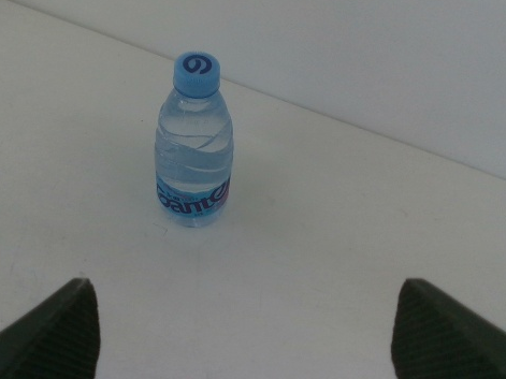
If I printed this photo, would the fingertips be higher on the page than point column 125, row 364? Yes
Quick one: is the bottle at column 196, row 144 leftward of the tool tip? Yes
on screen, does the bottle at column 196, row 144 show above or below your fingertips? Above
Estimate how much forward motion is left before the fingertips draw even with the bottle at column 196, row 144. 0.250 m
